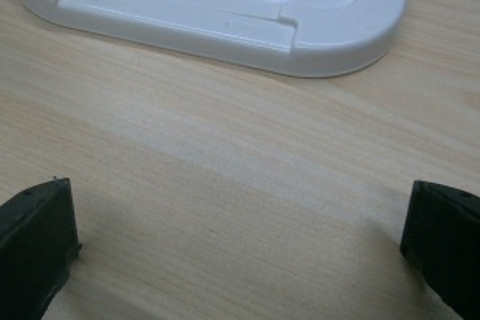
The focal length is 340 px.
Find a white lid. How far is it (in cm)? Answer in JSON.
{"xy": [305, 30], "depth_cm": 12.0}
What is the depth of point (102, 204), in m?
0.10
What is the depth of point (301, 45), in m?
0.12
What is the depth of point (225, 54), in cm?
12.6
